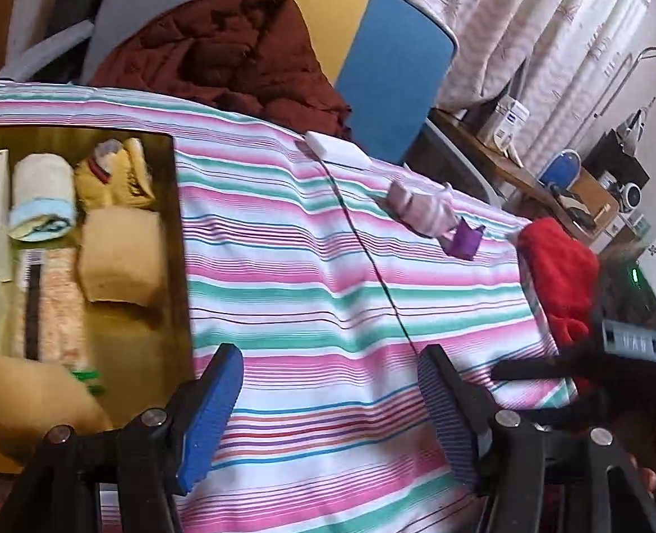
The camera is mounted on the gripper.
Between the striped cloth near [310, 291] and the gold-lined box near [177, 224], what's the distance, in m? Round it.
0.13 m or so.
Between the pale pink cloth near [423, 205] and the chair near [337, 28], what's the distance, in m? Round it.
0.75 m or so.
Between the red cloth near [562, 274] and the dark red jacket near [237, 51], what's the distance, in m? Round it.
0.87 m or so.
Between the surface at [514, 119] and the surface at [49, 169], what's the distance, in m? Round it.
1.46 m or so.
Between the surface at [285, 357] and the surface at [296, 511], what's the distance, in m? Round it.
0.11 m or so.
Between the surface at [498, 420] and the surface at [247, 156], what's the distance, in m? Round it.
0.39 m or so.
